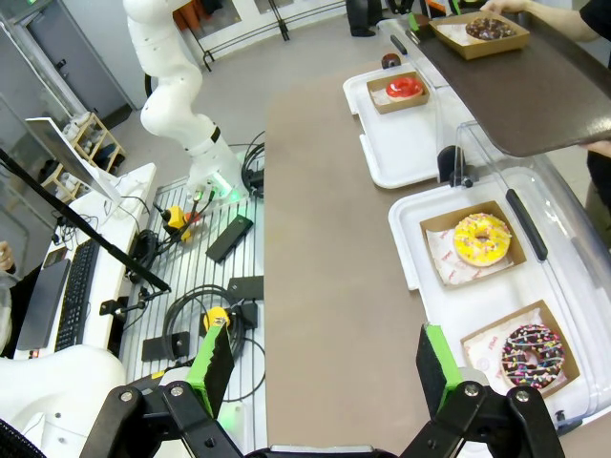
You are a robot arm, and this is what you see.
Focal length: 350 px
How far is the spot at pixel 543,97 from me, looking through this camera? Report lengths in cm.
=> 37.4 centimeters, roughly.
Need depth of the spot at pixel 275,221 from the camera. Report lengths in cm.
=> Looks like 72.1 centimeters.
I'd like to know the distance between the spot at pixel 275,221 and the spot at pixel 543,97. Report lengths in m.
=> ~0.551 meters
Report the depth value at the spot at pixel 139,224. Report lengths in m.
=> It's 1.097 meters away.
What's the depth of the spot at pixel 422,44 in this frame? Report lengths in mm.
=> About 535 millimeters.
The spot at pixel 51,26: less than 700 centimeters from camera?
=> Yes
